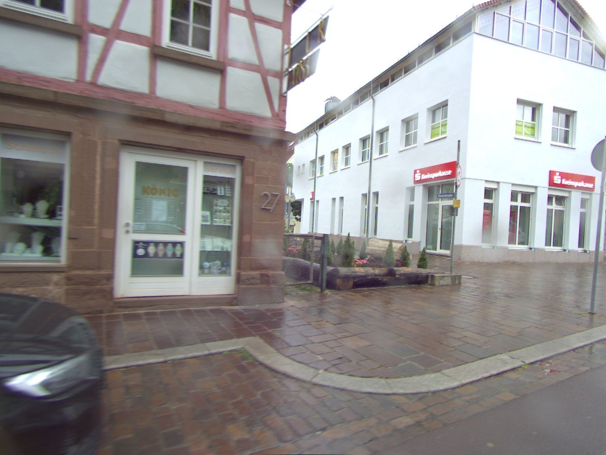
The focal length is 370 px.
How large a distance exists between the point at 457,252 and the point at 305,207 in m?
19.3

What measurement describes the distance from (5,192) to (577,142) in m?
20.8

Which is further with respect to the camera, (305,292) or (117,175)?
(305,292)

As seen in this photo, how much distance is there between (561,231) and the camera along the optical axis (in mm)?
17066

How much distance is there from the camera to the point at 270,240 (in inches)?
253

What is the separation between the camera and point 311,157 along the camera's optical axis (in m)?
32.5

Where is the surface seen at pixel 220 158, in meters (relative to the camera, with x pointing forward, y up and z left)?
(6.17, 1.09, 1.35)

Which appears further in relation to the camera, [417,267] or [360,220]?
[360,220]

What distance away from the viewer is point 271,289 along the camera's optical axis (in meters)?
6.40

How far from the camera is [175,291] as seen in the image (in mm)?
5885

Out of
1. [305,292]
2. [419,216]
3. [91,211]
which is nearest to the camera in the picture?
[91,211]

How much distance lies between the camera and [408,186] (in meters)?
19.0

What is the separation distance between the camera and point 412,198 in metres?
18.1

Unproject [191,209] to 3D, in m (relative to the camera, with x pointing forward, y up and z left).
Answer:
(5.98, 0.27, 1.78)

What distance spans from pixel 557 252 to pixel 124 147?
59.9 ft

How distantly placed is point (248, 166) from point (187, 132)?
41.6 inches

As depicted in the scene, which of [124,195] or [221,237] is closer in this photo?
[124,195]

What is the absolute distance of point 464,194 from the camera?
15.0 meters

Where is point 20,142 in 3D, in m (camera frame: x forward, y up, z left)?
(5.07, 1.09, 3.78)

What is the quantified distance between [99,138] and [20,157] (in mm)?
988

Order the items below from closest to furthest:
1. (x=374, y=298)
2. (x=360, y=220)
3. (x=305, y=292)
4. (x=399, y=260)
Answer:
1. (x=305, y=292)
2. (x=374, y=298)
3. (x=399, y=260)
4. (x=360, y=220)

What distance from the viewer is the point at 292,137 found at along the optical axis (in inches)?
258

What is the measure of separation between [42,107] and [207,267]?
310 cm
